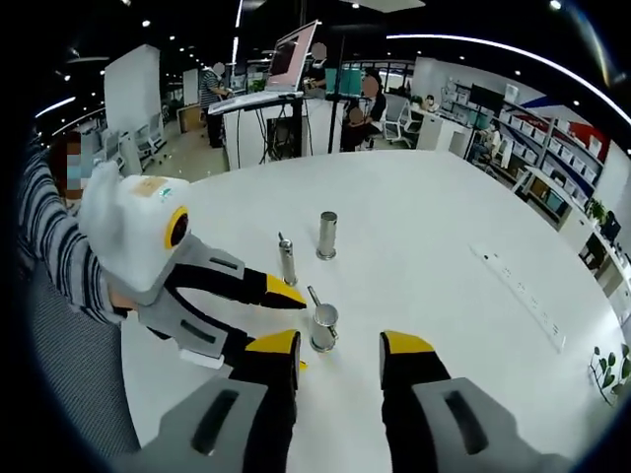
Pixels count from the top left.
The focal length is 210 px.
(1) I want the depth gap: how far behind pixel (442, 192) is pixel (183, 162)? Answer in meters.
Solution: 1.84 meters.
(2) Which object, pixel (182, 294) or pixel (186, 104), has more distance to the camera?
Solution: Pixel (186, 104).
(3) Could you tell me how far apart pixel (182, 294) and pixel (231, 144) really are? Answer in meters.
Solution: 1.90 meters.
(4) I'm trying to figure out if pixel (231, 144) or pixel (299, 271) is closer to the camera. Which?
Solution: Pixel (299, 271).
(5) what is distance of pixel (209, 147) to the camera
Answer in meters.
Solution: 2.73 meters.
(6) Based on this photo, what's the distance between pixel (183, 162) and pixel (442, 192)? Answer in meters.
Solution: 3.15 meters.
